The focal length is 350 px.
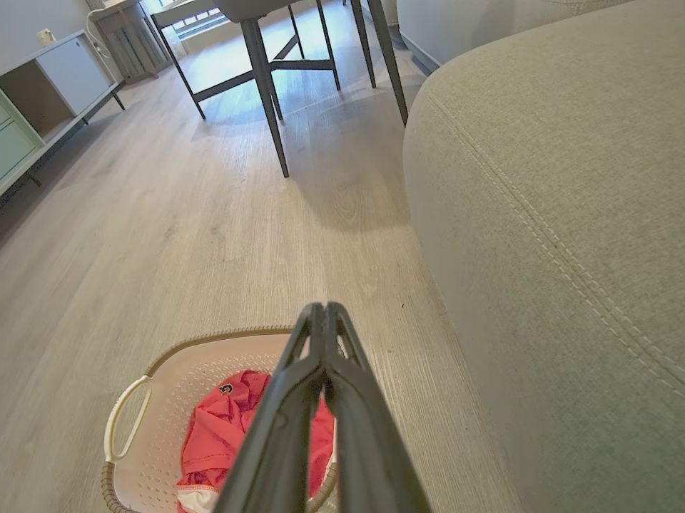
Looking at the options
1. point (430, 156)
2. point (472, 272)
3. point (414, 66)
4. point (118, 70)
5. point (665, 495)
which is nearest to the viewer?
point (665, 495)

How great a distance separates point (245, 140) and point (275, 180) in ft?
1.32

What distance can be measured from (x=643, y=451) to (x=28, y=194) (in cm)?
231.7

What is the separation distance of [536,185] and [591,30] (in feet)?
0.70

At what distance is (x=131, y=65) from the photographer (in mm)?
2353

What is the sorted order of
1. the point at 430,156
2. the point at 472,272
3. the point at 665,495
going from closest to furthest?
the point at 665,495, the point at 472,272, the point at 430,156

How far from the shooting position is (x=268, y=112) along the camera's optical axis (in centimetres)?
98.1

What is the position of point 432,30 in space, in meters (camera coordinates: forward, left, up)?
(1.073, -0.272, 0.694)

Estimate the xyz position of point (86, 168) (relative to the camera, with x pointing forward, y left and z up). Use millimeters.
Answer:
(1660, 1285, 444)

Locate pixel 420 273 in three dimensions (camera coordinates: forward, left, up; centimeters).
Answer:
(65.9, -14.2, -3.0)

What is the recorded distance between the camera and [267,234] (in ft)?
2.89

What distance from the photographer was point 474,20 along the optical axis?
80.3cm

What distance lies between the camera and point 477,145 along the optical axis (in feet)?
1.10

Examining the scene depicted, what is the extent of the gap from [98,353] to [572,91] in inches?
36.60

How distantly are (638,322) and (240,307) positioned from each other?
2.130 ft

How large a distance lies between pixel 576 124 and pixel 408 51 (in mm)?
1463

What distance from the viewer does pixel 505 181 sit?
11.56 inches

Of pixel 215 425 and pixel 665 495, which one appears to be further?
pixel 215 425

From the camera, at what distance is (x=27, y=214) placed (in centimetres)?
146.1

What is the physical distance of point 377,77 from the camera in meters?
1.39

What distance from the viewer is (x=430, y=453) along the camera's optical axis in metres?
0.46

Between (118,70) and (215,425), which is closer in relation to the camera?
(215,425)
